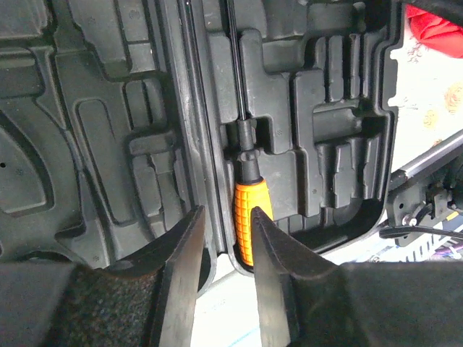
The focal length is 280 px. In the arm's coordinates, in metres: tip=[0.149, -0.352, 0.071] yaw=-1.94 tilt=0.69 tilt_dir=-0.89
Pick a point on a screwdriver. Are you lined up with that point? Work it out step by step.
Screwdriver: at (251, 189)
Where the gripper would land, going straight down: (207, 193)
Offset right in the picture ~ 0.030 m
Offset up in the picture ~ 0.000 m
Picture right, in the arm's axes = (cos(yaw), sin(yaw)) = (cos(-1.94), sin(-1.94)) = (-0.361, -0.933)
Picture up, in the arm's axes = (-sin(yaw), cos(yaw)) = (0.933, -0.361)
Move = offset right * picture right + offset up * picture up = 0.030 * (-0.361, -0.933) + 0.000 * (0.933, -0.361) = (-0.011, -0.028) m
Target = tip + move = (0.149, -0.352) + (-0.011, -0.028) = (0.138, -0.380) m
Distance to move = sqrt((-0.011)**2 + (-0.028)**2) = 0.030 m
Lined up (within 0.02 m)? 0.030 >= 0.02, so no
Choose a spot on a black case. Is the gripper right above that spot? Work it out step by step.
Black case: at (119, 112)
Where the gripper would land, going straight down: (207, 193)
Offset right in the picture ~ -0.046 m
Offset up in the picture ~ 0.051 m
Picture right, in the arm's axes = (cos(yaw), sin(yaw)) = (cos(-1.94), sin(-1.94)) = (-0.361, -0.933)
Picture up, in the arm's axes = (-sin(yaw), cos(yaw)) = (0.933, -0.361)
Move = offset right * picture right + offset up * picture up = -0.046 * (-0.361, -0.933) + 0.051 * (0.933, -0.361) = (0.064, 0.025) m
Target = tip + move = (0.149, -0.352) + (0.064, 0.025) = (0.213, -0.327) m
Distance to move = sqrt(0.064**2 + 0.025**2) = 0.069 m
Lined up (within 0.02 m)? 0.069 >= 0.02, so no
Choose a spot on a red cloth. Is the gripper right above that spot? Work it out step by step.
Red cloth: at (435, 32)
Where the gripper would land, going straight down: (207, 193)
Offset right in the picture ~ 0.204 m
Offset up in the picture ~ 0.111 m
Picture right, in the arm's axes = (cos(yaw), sin(yaw)) = (cos(-1.94), sin(-1.94)) = (-0.361, -0.933)
Picture up, in the arm's axes = (-sin(yaw), cos(yaw)) = (0.933, -0.361)
Move = offset right * picture right + offset up * picture up = 0.204 * (-0.361, -0.933) + 0.111 * (0.933, -0.361) = (0.030, -0.230) m
Target = tip + move = (0.149, -0.352) + (0.030, -0.230) = (0.179, -0.582) m
Distance to move = sqrt(0.030**2 + (-0.230)**2) = 0.232 m
Lined up (within 0.02 m)? 0.232 >= 0.02, so no
